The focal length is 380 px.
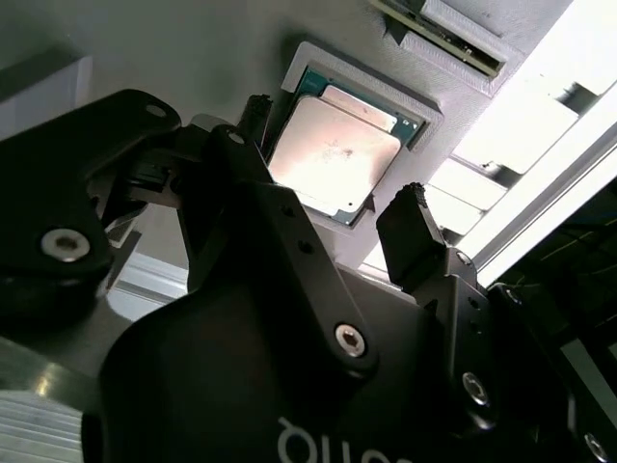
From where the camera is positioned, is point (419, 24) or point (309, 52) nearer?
point (419, 24)

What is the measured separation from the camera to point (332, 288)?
7.6 cm

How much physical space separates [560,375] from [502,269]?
122 millimetres

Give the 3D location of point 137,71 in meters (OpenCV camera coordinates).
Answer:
(-0.063, -0.059, 0.142)

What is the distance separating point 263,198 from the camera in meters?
0.090

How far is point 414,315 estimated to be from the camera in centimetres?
9.4

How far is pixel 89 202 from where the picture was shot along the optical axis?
0.069m

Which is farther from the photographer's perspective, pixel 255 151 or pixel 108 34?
pixel 108 34

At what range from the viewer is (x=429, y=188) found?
0.585 feet

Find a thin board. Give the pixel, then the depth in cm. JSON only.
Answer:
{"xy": [439, 34], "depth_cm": 11.0}

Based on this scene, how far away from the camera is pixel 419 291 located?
12.0 cm

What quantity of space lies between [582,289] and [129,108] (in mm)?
1628

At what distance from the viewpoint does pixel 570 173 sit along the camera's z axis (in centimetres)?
17.0

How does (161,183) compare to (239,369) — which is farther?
(161,183)

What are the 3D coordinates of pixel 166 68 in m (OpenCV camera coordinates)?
(-0.052, -0.060, 0.141)

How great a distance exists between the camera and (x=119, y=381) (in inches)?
2.17

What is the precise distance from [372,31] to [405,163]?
0.175 ft

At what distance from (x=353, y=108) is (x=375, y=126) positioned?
11 millimetres
